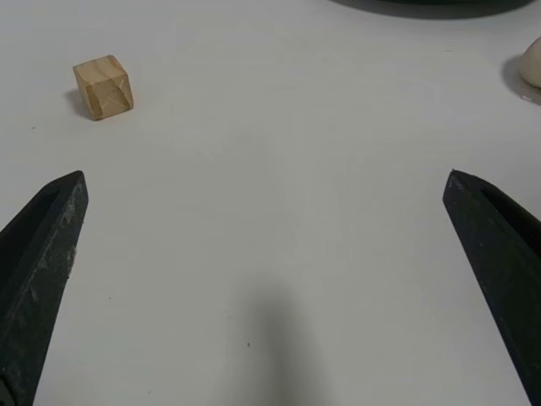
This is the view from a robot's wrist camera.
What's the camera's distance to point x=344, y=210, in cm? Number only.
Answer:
28.5
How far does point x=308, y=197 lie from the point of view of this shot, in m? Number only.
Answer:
0.291
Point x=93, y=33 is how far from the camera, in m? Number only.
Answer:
0.412
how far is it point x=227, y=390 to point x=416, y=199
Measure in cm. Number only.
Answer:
15.3
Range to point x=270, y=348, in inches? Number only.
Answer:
8.9
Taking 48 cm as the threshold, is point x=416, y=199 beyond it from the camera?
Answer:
No
